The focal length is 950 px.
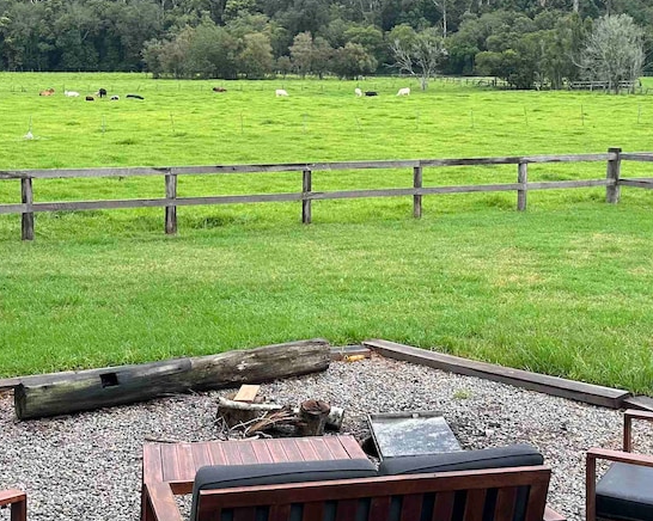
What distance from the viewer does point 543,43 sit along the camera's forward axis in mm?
74543

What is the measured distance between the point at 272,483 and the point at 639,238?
40.0 feet

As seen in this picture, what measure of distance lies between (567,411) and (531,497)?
3.54m

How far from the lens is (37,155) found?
25.8m

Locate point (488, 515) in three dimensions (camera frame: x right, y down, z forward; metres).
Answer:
(0.60, 0.94, 3.65)

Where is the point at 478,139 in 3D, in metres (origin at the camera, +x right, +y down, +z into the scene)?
(5.05, -4.08, 31.55)

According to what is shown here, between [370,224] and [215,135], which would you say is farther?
[215,135]

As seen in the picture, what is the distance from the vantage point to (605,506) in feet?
15.0

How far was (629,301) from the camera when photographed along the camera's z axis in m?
10.2

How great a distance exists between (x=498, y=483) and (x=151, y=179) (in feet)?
63.4

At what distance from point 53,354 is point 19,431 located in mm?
1531

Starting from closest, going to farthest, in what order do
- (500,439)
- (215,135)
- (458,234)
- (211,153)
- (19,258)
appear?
1. (500,439)
2. (19,258)
3. (458,234)
4. (211,153)
5. (215,135)

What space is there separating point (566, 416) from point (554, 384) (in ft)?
1.68

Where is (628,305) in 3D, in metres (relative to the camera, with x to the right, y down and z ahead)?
(3.12, 0.44, 10.06)

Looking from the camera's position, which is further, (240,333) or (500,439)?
(240,333)

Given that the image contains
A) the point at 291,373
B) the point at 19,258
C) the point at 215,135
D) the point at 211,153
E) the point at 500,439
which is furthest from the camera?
the point at 215,135

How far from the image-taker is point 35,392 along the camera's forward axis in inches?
260

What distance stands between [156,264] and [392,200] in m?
9.01

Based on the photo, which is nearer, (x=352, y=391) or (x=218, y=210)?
(x=352, y=391)

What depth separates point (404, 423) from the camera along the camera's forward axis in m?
6.09

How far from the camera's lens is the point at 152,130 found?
108 ft

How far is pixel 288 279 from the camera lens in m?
11.3

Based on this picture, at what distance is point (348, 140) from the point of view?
30815mm
